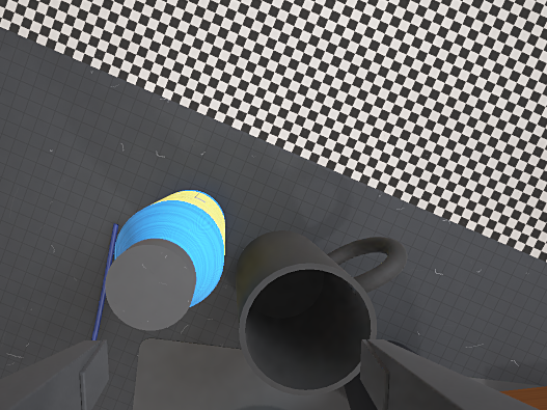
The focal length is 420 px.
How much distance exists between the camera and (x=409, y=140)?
3.939 feet

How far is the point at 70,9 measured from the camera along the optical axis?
1067 millimetres

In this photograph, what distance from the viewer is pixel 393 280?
31.2cm

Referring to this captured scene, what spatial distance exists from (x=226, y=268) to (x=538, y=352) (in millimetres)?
241

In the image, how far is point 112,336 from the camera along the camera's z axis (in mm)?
293

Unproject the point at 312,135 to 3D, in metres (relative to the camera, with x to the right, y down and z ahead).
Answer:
(0.103, -0.190, 1.169)

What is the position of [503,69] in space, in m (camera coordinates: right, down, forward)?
(0.613, -0.365, 1.211)

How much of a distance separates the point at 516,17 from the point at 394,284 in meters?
1.184

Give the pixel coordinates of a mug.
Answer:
[308,309]

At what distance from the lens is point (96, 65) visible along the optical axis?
1086mm

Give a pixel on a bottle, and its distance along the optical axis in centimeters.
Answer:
[162,266], 13.6 centimeters

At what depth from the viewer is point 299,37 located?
1142 mm

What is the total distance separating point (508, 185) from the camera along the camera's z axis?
1243 mm

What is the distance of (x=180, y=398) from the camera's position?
302 millimetres
